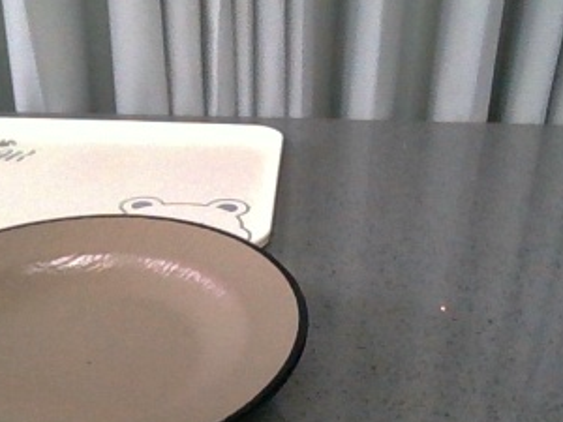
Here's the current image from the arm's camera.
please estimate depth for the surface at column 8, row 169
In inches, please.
I'd say 26 in.
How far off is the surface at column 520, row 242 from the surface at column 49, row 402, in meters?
0.36 m or so.
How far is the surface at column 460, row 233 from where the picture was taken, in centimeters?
The camera is 56 cm from the surface at column 460, row 233.
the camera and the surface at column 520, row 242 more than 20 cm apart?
yes
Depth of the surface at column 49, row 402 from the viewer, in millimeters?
Close to 333 mm.
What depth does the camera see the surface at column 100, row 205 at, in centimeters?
Looks like 59 cm.
